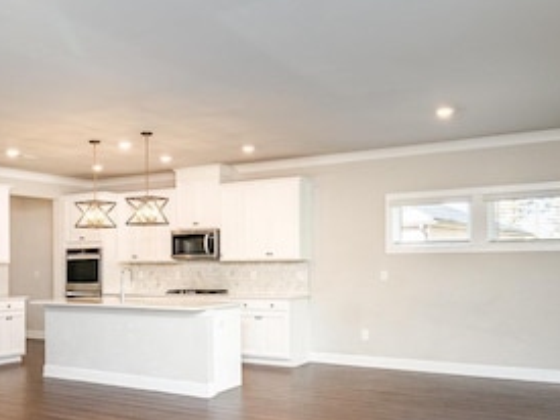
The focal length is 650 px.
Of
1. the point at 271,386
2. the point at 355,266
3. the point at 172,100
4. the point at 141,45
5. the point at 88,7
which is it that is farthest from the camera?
the point at 355,266

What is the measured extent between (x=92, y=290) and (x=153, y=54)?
580cm

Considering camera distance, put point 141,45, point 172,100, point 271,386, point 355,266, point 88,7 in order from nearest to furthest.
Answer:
point 88,7
point 141,45
point 172,100
point 271,386
point 355,266

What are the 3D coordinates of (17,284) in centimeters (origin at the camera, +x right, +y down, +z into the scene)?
(-422, 118, 992)

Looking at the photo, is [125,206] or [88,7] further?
[125,206]

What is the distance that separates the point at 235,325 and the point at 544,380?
126 inches

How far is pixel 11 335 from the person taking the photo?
779 centimetres

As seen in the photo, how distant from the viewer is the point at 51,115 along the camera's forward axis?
18.0 ft

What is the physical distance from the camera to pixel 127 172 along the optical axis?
905cm

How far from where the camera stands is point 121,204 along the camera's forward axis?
29.6 feet

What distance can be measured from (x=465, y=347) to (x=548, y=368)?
0.81m

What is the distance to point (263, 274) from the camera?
27.6 feet

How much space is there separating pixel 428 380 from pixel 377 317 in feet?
3.52

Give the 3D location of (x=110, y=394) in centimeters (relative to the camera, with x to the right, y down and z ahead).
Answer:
(-159, 173, 583)

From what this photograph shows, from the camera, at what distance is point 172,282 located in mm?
9026

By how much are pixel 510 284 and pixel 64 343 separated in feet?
15.6

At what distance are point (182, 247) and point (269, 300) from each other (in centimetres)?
150

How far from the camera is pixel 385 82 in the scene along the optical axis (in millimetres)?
5036

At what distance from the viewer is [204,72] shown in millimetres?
4527

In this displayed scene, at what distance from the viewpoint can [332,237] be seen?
26.5 ft

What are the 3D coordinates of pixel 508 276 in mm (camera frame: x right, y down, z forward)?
(2332, 724, 7178)

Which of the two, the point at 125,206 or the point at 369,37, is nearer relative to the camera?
the point at 369,37

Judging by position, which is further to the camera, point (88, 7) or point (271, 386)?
point (271, 386)
